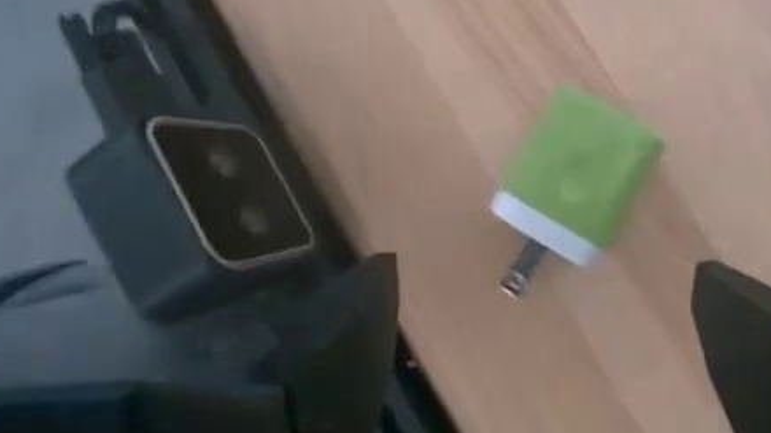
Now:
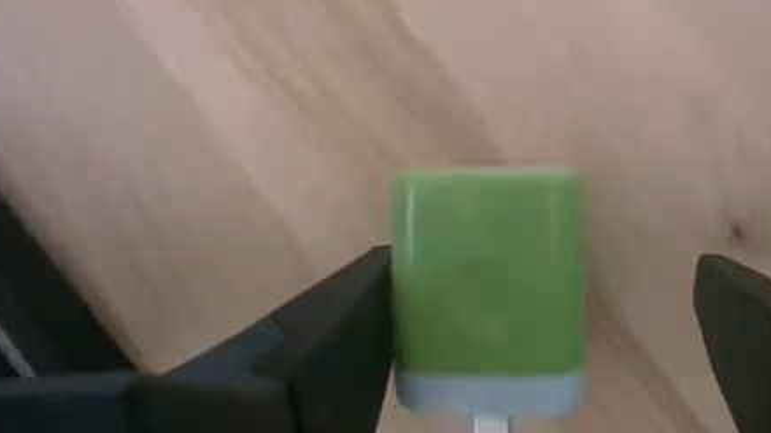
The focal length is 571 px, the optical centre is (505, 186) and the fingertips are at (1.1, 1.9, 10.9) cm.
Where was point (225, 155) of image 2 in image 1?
[432, 84]
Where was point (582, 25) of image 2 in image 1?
[687, 22]
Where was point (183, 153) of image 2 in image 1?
[403, 80]
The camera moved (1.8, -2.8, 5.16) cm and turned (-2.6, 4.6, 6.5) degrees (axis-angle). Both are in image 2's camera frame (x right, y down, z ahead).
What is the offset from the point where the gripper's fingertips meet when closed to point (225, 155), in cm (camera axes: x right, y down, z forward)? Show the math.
Match in image 1: (432, 84)
Lens distortion: small
Without the rotation = (432, 84) rotated by (2.6, -4.6, -6.5) degrees = (371, 67)
Disparity in x = 371 - 225 = 146 px
Pixels from centre = 371 - 505 = -134 px
Depth = (focal length × move right - pixels from centre × move ahead) / disparity = (571 × 1.8 - (-134) × 5.16) / 146 = (1027.8 - (-691.44)) / 146 = 1719.24 / 146 = 11.8 cm
Right of the camera = (x - centre x) × depth / focal length = (225 - 505) × 11.8 / 571 = -5.8 cm
Down from the camera = (y - centre y) × depth / focal length = (155 - 186) × 11.8 / 571 = -0.6 cm
From the fingertips = (right, down, depth) - fingertips = (-5.8, -0.6, 11.8) - (1.1, 1.9, 10.9) = (-6.9, -2.5, 0.9) cm
Between the fingers? no
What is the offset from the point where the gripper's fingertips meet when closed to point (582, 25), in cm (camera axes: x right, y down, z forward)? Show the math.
Match in image 1: (687, 22)
Lens distortion: small
Without the rotation = (687, 22) rotated by (2.6, -4.6, -6.5) degrees = (619, -20)
Disparity in y = -20 - 25 = -45 px
Pixels from centre = -20 - 186 = -206 px
Depth = (focal length × move down - pixels from centre × move ahead) / disparity = (571 × (-2.8) - (-206) × 5.16) / (-45) = (-1598.8 - (-1062.96)) / (-45) = -535.84 / (-45) = 11.9 cm
Right of the camera = (x - centre x) × depth / focal length = (582 - 505) × 11.9 / 571 = 1.6 cm
Down from the camera = (y - centre y) × depth / focal length = (25 - 186) × 11.9 / 571 = -3.4 cm
From the fingertips = (right, down, depth) - fingertips = (1.6, -3.4, 11.9) - (1.1, 1.9, 10.9) = (0.5, -5.3, 1.0) cm
Between the fingers? no
